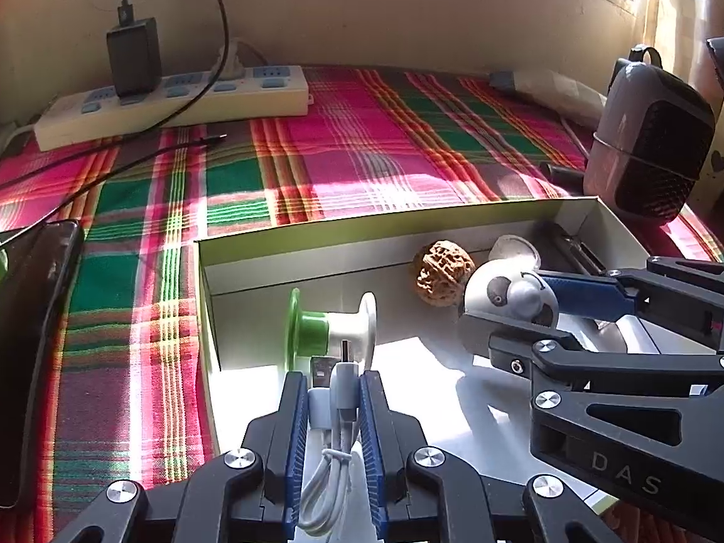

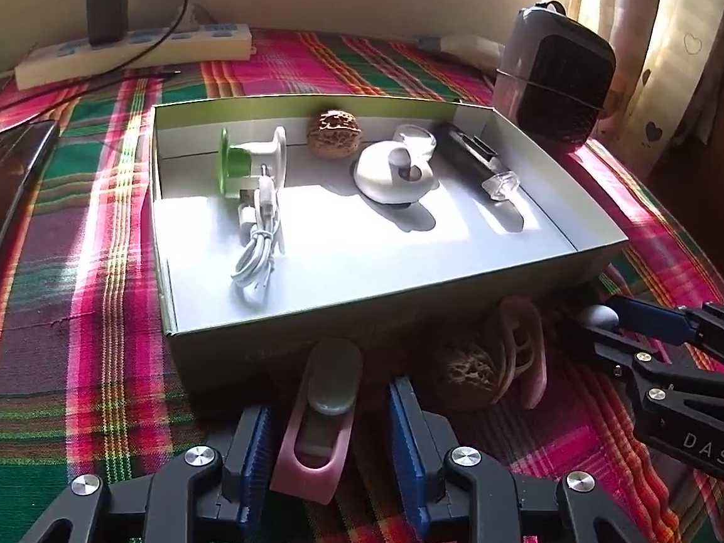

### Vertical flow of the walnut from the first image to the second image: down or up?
Up.

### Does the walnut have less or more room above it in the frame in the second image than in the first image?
Less.

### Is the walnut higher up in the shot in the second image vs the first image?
Yes.

